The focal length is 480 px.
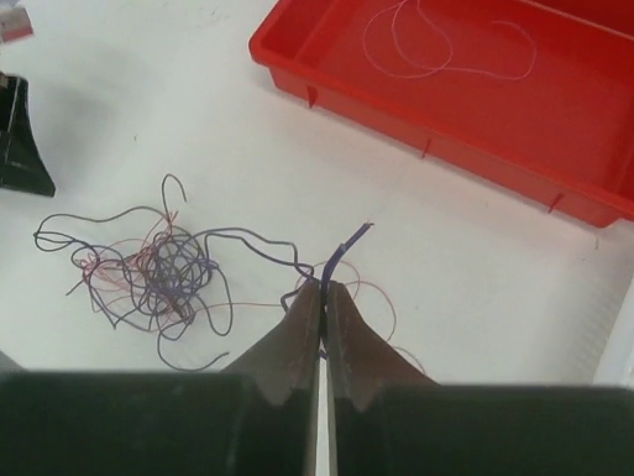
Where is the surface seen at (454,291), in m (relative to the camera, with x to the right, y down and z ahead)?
(0.139, 0.054, 0.487)

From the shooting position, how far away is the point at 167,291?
1.677 feet

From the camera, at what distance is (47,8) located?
2.202 feet

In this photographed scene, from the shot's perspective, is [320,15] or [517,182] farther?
[320,15]

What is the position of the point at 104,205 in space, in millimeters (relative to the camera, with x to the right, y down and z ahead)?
(-242, -37, 552)

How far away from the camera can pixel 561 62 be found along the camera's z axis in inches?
22.37

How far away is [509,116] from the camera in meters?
0.547

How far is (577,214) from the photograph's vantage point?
0.491m

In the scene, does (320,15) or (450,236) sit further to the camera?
(320,15)

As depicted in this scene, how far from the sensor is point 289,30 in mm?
561

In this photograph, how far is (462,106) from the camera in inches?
21.90

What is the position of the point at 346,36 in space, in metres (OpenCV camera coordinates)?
(0.037, -0.253, 0.606)

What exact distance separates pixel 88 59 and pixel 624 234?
2.211 ft

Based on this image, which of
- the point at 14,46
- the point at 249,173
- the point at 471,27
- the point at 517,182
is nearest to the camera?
the point at 517,182

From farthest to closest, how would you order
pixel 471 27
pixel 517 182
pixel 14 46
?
pixel 14 46, pixel 471 27, pixel 517 182

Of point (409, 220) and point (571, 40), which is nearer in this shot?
point (409, 220)

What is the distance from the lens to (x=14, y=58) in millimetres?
643

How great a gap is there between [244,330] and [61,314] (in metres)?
0.199

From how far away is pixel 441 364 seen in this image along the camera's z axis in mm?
462

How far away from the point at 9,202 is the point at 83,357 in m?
0.216

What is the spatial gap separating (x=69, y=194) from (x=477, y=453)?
612 mm

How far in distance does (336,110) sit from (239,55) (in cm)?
16.0

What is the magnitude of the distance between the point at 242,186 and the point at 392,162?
6.72 inches
